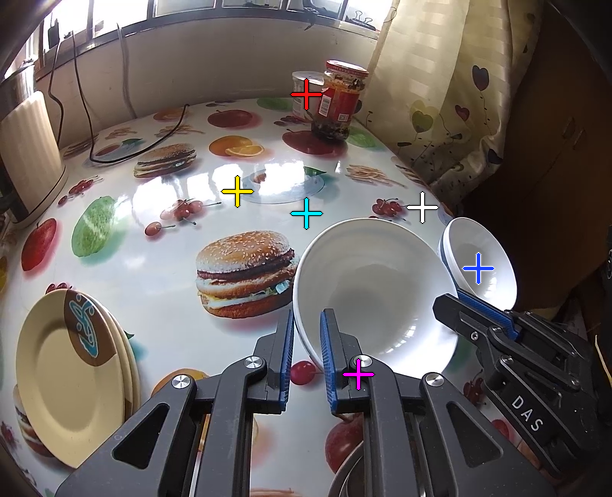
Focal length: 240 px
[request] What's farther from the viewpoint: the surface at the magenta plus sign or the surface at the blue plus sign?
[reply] The surface at the blue plus sign.
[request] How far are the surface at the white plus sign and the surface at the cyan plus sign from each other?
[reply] Approximately 17.5 centimetres.
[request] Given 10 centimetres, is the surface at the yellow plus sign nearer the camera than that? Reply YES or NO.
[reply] NO.
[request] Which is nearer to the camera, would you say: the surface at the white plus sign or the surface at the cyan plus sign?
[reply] The surface at the cyan plus sign.
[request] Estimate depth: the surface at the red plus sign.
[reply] Approximately 33.5 centimetres.
